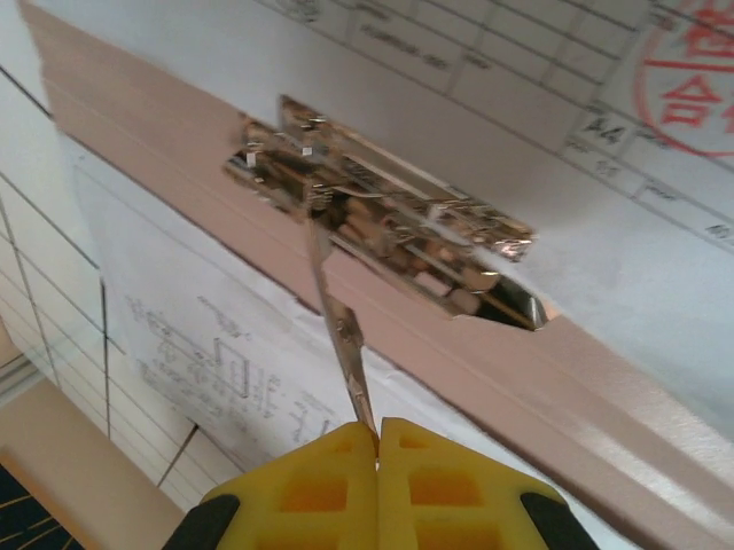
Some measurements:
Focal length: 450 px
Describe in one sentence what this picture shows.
A yellow gripper reaches toward a shiny metal clip on a pinkish-beige strip, with printed papers on either side and a red stamp mark in the corner.
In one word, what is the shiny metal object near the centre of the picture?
Clip
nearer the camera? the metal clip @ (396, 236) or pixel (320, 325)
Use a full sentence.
Between the metal clip @ (396, 236) and pixel (320, 325), the one that comes first in depth is the metal clip @ (396, 236).
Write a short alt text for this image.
Yellow gripper at the lever of a shiny metal clip among printed papers.
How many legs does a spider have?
Eight legs
